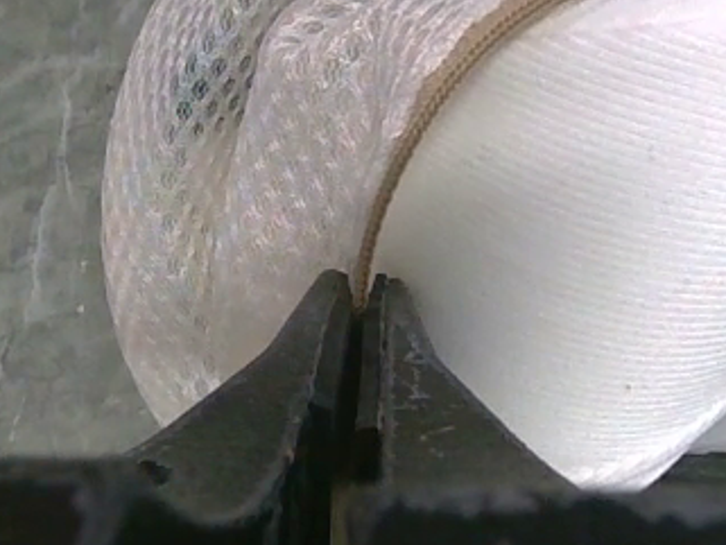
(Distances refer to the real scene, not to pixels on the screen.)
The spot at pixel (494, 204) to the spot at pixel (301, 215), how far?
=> About 3.3 centimeters
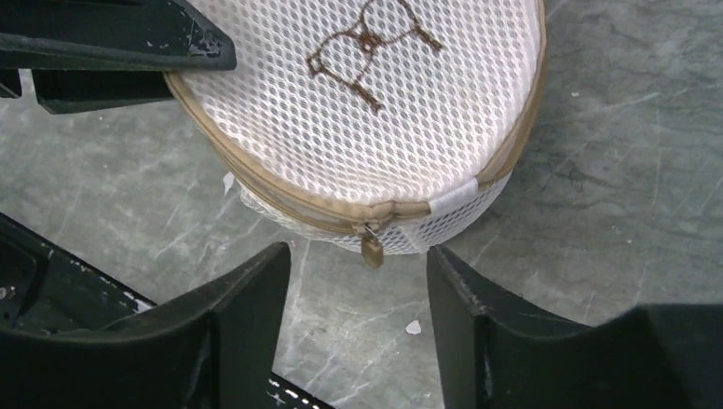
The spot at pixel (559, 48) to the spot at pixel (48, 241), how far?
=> About 44.4 centimeters
